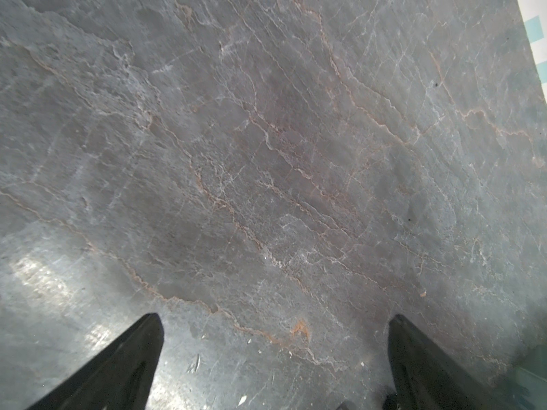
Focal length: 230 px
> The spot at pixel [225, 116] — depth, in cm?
about 14.9 cm
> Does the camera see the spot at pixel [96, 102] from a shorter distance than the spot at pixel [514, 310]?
yes
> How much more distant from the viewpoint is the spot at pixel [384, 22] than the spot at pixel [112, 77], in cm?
about 7.8 cm
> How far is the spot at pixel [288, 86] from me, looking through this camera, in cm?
about 16.6 cm
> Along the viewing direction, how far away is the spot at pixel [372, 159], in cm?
about 20.0 cm
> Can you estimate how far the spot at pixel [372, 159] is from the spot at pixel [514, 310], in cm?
about 30.0 cm
